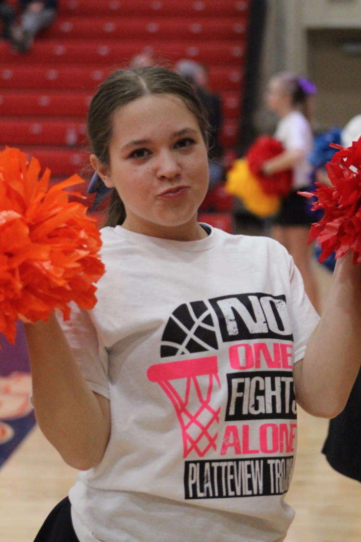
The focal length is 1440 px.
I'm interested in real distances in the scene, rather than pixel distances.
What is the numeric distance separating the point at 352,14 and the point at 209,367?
18.0 meters

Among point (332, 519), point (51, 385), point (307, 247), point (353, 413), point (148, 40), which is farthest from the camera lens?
point (148, 40)

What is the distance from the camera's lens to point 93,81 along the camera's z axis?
17.8 meters

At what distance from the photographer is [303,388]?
2385 mm

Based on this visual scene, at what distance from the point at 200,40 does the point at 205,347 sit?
1736 centimetres

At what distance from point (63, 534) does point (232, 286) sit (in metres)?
0.49

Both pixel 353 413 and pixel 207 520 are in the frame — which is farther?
pixel 353 413

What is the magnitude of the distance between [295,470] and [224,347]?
11.3 feet

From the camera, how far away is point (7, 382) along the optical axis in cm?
750

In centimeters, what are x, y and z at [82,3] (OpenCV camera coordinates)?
(-135, -368, 1983)

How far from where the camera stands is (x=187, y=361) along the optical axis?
223 centimetres

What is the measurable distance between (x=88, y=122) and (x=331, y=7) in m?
17.5

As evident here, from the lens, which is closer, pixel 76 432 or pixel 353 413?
pixel 76 432

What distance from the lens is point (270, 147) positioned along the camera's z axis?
9687mm

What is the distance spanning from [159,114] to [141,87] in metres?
0.10

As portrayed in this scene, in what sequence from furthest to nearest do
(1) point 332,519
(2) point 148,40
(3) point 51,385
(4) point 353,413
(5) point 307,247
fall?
(2) point 148,40
(5) point 307,247
(1) point 332,519
(4) point 353,413
(3) point 51,385

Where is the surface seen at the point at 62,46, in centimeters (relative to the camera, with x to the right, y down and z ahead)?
(-155, -293, 1887)

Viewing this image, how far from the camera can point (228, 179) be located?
36.6 ft

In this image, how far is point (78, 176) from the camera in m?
2.01

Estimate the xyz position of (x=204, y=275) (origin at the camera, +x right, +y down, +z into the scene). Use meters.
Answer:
(0.04, 0.01, 2.37)

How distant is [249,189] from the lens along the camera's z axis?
33.4 feet

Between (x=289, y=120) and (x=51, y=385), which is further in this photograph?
(x=289, y=120)

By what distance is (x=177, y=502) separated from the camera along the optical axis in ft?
7.21
